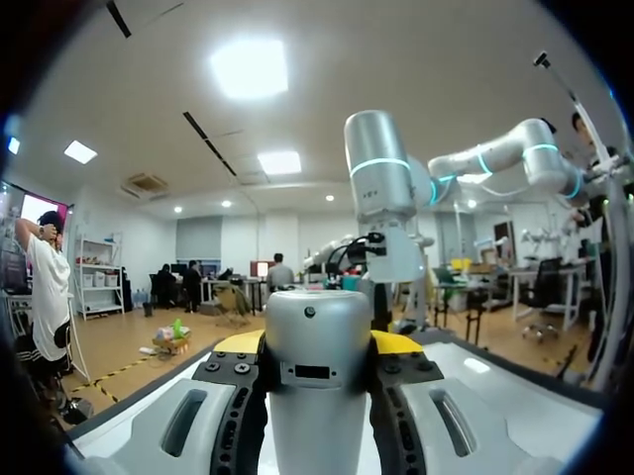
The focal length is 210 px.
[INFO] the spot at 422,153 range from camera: 2.7 meters
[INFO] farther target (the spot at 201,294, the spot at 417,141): The spot at 201,294
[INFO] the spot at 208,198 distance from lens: 3.9 meters
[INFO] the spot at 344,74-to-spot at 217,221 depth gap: 3.4 meters
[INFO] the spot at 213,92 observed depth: 1.4 meters
